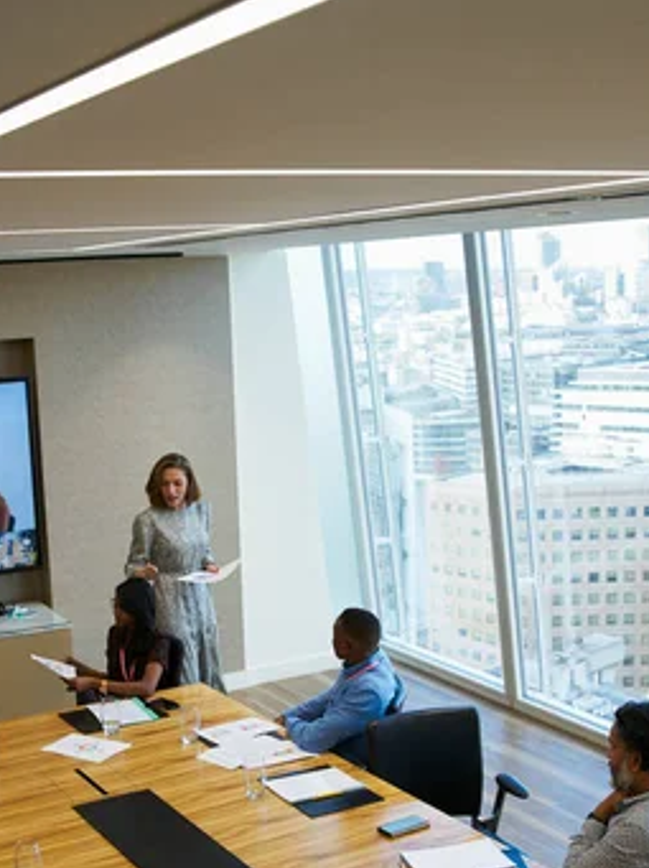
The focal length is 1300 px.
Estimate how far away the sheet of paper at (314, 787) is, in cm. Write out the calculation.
Edge pixels: (265, 783), (363, 785)
Actual span: about 33.7 cm
Span in the image = sqrt((363 - 265)^2 + (785 - 783)^2) = 98 px
Depth = focal length * actual span / span in the image = 1300 * 33.7 / 98 = 447.0 cm
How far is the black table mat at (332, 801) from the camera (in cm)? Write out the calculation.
Edge pixels: (300, 812), (378, 794)
Actual span: about 26.9 cm
Span in the image = sqrt((378 - 300)^2 + (812 - 794)^2) = 80 px
Depth = focal length * actual span / span in the image = 1300 * 26.9 / 80 = 437.1 cm
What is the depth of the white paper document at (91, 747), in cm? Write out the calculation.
Edge pixels: (47, 744), (122, 753)
Actual span: about 29.0 cm
Span in the image = sqrt((122 - 47)^2 + (753 - 744)^2) = 76 px
Depth = focal length * actual span / span in the image = 1300 * 29.0 / 76 = 496.1 cm
